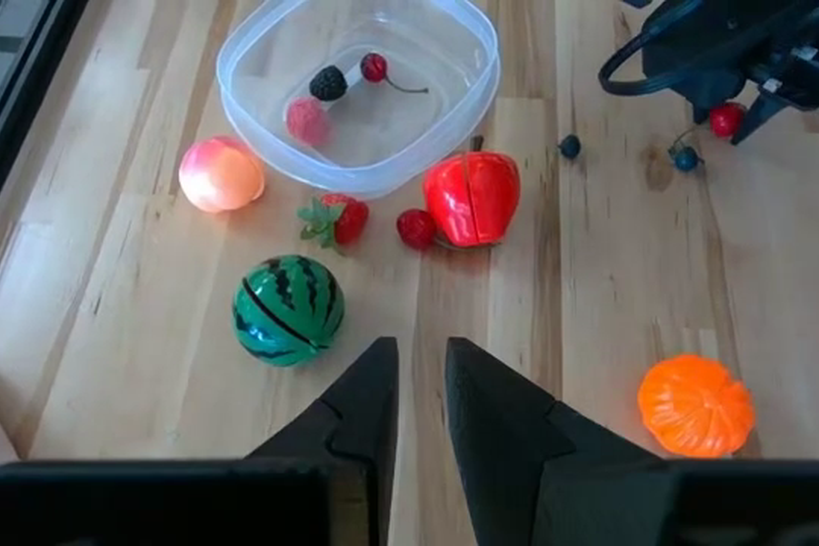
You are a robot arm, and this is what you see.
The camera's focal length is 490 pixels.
### What forward distance along the gripper's axis separates the fingertips from the striped green ball seen at (288,301)?
5.3 inches

### Straight-line distance, gripper fingertips to the orange ball seen at (222,169)?
9.7 inches

### Could you estimate how far the strawberry seen at (337,217) is from the fingertips of the gripper?
8.1 inches

### How far in the gripper's pointing direction does the dark berry seen at (329,85) lie beyond the fingertips?
11.1 inches

### Which side would I find the striped green ball seen at (288,301) on relative to my fingers, left or right?
left

### how much do we translate the arm in the plane normal to the approach direction to target the dark berry seen at (329,85)
left by 2.0 inches, up by 2.6 inches

